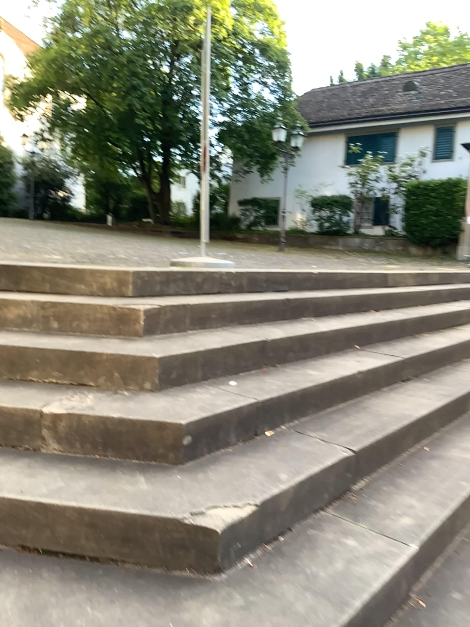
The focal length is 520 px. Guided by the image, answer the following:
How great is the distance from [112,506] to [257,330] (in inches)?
62.0

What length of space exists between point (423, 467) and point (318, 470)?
28.2 inches

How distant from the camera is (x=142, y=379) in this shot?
2.06 metres

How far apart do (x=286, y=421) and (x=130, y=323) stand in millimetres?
855

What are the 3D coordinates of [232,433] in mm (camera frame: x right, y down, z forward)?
(-6, 472, 1951)

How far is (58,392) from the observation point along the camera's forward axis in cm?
192

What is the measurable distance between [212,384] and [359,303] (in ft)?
7.28

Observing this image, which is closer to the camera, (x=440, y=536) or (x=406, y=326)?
(x=440, y=536)

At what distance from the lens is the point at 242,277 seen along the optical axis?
11.3 feet

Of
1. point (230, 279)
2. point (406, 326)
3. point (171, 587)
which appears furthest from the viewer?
point (406, 326)

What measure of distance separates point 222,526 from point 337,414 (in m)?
1.11

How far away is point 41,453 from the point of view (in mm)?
1777

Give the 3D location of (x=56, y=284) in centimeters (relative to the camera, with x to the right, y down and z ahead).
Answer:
(-95, -12, 279)

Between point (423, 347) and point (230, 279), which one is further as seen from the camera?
point (423, 347)

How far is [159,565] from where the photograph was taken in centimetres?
144

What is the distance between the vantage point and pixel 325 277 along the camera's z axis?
4191 mm

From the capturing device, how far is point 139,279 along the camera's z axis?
286cm

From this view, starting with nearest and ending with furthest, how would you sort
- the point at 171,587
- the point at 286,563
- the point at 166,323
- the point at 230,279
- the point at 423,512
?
the point at 171,587 < the point at 286,563 < the point at 423,512 < the point at 166,323 < the point at 230,279

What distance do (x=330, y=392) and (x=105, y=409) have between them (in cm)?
116

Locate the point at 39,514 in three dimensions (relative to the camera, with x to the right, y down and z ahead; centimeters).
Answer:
(-55, 59, 149)

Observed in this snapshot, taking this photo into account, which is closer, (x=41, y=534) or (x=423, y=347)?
(x=41, y=534)

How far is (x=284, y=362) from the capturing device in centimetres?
271

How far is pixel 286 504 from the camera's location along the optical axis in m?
1.62
